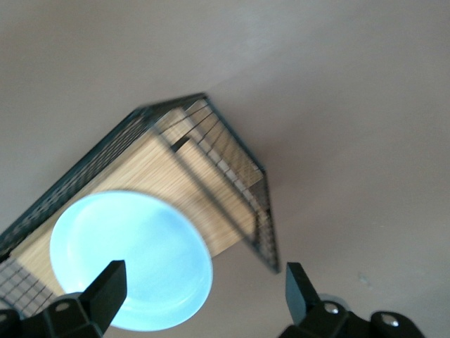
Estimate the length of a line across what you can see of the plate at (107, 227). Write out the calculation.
Actual size ≈ 18.2 cm
Edge pixels: (64, 211), (200, 306)
Size in pixels = sqrt((200 - 64)^2 + (306 - 211)^2) = 166 px
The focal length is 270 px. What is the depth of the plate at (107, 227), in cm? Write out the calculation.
Depth = focal length * actual size / size in pixels = 270 * 18.2 / 166 = 29.6 cm
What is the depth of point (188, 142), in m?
0.245
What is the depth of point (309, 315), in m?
0.101
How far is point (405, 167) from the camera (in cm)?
41.9
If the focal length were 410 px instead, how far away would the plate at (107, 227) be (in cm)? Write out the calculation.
Depth = focal length * actual size / size in pixels = 410 * 18.2 / 166 = 45.0 cm
